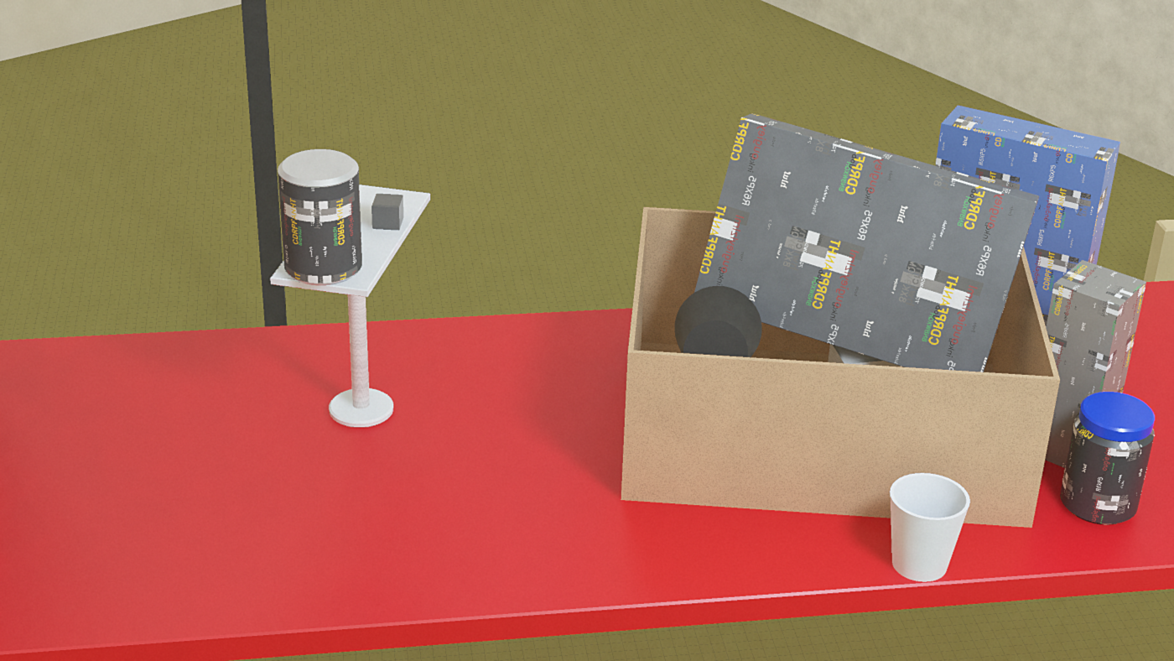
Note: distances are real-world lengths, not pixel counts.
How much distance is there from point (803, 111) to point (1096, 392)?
9.961 feet

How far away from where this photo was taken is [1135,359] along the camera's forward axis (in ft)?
6.74

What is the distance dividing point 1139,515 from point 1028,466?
0.477ft

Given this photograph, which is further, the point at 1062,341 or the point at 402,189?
the point at 402,189

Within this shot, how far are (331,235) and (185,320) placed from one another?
217.7 centimetres

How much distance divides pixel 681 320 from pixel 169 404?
544mm

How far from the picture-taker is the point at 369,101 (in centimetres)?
475.4

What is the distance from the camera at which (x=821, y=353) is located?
2040mm

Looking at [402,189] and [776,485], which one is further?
[402,189]

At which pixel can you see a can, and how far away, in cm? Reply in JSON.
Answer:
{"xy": [320, 216], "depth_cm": 168.1}

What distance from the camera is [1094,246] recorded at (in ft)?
6.37

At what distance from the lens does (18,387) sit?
76.46 inches

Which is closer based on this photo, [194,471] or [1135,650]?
[194,471]

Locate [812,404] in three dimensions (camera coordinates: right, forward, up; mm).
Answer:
(212, 1726, -70)

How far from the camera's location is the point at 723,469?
5.812ft

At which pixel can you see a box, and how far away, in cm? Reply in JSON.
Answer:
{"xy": [865, 246], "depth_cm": 184.8}

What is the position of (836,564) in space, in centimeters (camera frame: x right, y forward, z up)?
(23.5, 172.2, -22.0)

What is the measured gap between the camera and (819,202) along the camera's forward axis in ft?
6.08

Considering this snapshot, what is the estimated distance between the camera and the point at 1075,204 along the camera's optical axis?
190.7 centimetres
